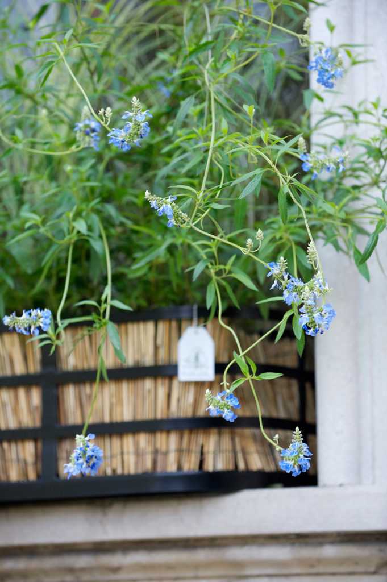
* **the black vertical slat located at x=49, y=416 span across (m):** 0.02
* **est. length of the hanging white tag (m):** 0.07
* **the curving flower stem located at x=104, y=333 z distance from camera (m):** 1.50
* **camera range to the black vertical slat located at x=49, y=416 (m):** 1.64
* **the hanging white tag width, estimated (m):** 0.05
* **the slender green stem located at x=212, y=134 range from camera (m):** 1.42
